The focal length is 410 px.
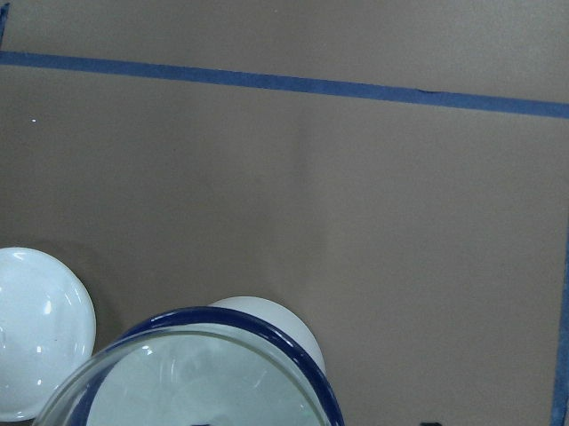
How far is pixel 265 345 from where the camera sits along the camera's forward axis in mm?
166

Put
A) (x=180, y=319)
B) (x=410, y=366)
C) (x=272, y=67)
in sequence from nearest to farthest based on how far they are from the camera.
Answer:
1. (x=180, y=319)
2. (x=410, y=366)
3. (x=272, y=67)

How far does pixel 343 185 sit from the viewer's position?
0.875 ft

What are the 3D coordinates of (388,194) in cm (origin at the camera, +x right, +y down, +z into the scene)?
(6.6, -1.3, 26.4)

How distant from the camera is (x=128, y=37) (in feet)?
0.943

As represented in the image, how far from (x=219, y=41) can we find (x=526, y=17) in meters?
0.201

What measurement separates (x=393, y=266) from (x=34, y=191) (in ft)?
0.812

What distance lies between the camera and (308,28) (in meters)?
0.277

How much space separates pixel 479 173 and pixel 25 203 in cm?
30.3

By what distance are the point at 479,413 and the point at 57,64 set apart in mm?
361

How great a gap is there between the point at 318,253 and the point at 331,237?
13 millimetres

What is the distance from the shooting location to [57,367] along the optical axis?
0.885 feet

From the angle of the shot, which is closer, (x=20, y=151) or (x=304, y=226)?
(x=304, y=226)

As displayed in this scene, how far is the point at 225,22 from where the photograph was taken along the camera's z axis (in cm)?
28.2

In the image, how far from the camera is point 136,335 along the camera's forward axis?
166mm

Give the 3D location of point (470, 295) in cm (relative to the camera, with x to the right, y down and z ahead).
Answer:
(11.5, 4.9, 25.5)

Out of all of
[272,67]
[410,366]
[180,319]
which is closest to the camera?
[180,319]

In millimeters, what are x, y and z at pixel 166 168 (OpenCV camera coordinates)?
(-79, -32, 278)

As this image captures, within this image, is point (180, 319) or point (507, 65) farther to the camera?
point (507, 65)

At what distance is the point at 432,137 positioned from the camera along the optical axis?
0.866 feet

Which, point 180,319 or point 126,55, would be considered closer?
point 180,319

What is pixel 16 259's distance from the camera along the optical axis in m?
0.267

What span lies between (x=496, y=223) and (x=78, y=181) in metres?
0.275
